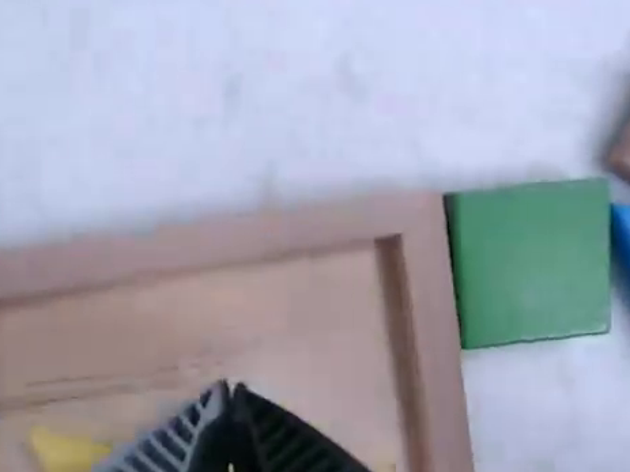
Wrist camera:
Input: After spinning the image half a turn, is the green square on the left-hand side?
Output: yes
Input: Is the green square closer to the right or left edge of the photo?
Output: right
